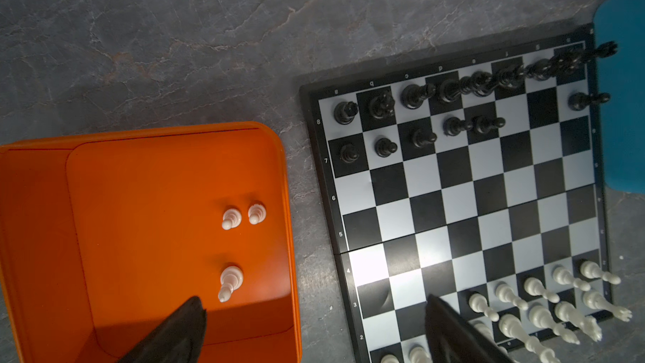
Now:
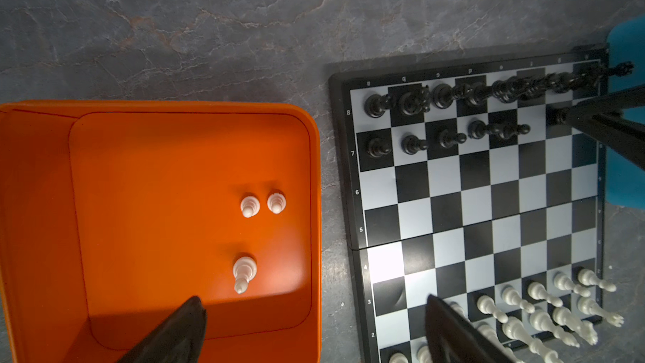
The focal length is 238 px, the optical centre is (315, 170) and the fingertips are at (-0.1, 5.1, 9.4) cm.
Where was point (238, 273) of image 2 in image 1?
[224, 282]
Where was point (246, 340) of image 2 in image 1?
[237, 346]
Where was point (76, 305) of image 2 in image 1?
[82, 317]
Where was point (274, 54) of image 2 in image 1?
[245, 72]
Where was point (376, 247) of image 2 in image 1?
[357, 251]
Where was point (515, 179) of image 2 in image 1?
[499, 172]
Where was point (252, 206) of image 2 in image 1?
[232, 219]
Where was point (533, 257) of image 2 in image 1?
[527, 251]
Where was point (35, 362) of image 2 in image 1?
out of view
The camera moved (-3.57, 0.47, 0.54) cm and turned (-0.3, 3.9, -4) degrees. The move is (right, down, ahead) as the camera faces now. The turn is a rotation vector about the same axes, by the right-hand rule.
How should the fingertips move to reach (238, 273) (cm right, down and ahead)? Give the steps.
Same point in image 1: (224, 282)
Lens distortion: small
Without the rotation = (224, 282) rotated by (0.3, -3.9, 4) degrees = (197, 276)
Shift in x = 197 − 238 = -41 px
Pixels from centre = 197 − 315 = -118 px
Depth = (focal length × move right − pixels from centre × move ahead) / shift = (238 × (-3.57) − (-118) × 0.54) / (-41) = (-849.66 − (-63.72)) / (-41) = -785.94 / (-41) = 19.2 cm
Right of the camera ≈ -6.2 cm
Down from the camera ≈ 7.7 cm
From the fingertips = (right, down, depth) − fingertips = (-6.2, 7.7, 19.2) − (-0.1, 5.1, 9.4) = (-6.1, 2.6, 9.8) cm
Between the fingers? no
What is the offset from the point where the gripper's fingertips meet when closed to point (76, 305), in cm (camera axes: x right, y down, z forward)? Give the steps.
Same point in image 1: (82, 317)
Lens distortion: small
Without the rotation = (82, 317) rotated by (0.3, -3.9, 4) degrees = (38, 308)
Shift in x = 38 − 76 = -38 px
Pixels from centre = 38 − 315 = -277 px
Depth = (focal length × move right − pixels from centre × move ahead) / shift = (238 × (-3.57) − (-277) × 0.54) / (-38) = (-849.66 − (-149.58)) / (-38) = -700.08 / (-38) = 18.4 cm
Right of the camera ≈ -18.6 cm
Down from the camera ≈ 9.7 cm
From the fingertips = (right, down, depth) − fingertips = (-18.6, 9.7, 18.4) − (-0.1, 5.1, 9.4) = (-18.5, 4.6, 9.0) cm
Between the fingers? no
